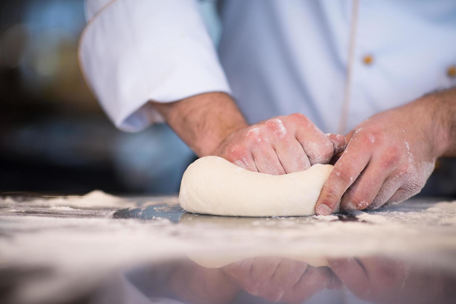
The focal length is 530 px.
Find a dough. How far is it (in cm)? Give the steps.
Position in the image: (250, 190)
Opposite edges: (181, 188), (337, 207)
Size in the image = √((337 − 181)² + (207 − 188)²) = 157 px
Real size ≈ 14.0 cm
Depth = focal length × real size / size in the image = 530 × 14.0 / 157 = 47.3 cm
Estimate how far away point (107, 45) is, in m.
0.656
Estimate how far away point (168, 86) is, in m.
0.598
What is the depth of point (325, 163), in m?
0.497
